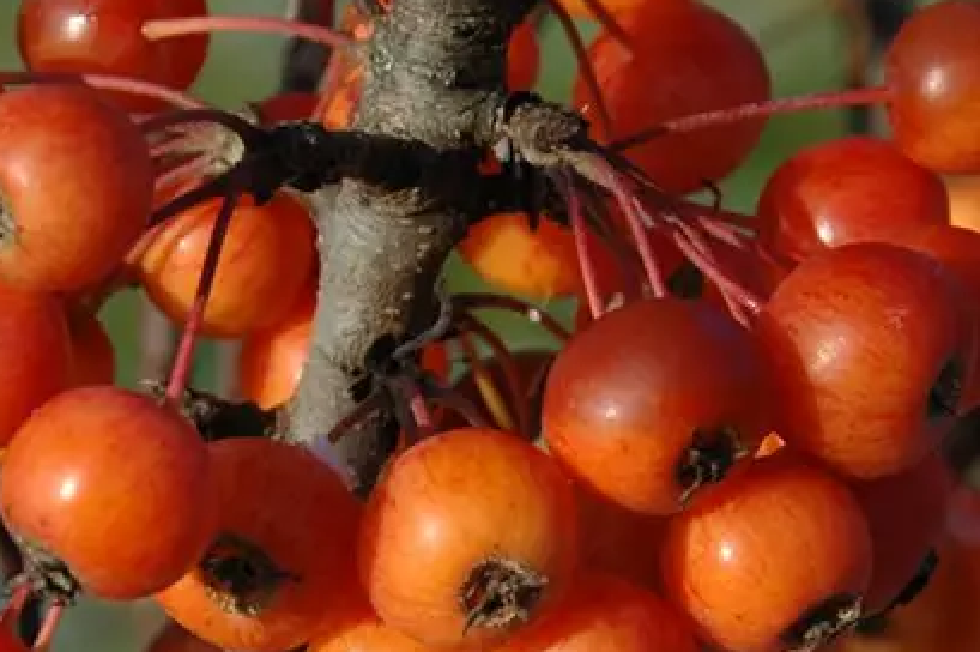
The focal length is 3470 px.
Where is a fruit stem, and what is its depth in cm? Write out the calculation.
Position in the image: (758, 111)
Edge pixels: (612, 145), (887, 89)
Apparent span = √((887 - 612)² + (145 - 89)²) = 281 px
Real span ≈ 2.0 cm
Depth = focal length × real span / apparent span = 3470 × 2.0 / 281 = 24.7 cm
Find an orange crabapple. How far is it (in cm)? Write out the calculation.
Position in the image: (657, 403)
Edge pixels: (549, 447), (763, 358)
Apparent span = √((763 - 549)² + (447 - 358)²) = 232 px
Real span ≈ 1.5 cm
Depth = focal length × real span / apparent span = 3470 × 1.5 / 232 = 22.4 cm
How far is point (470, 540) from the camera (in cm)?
21.4
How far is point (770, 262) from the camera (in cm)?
23.7
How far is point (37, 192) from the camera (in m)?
0.212
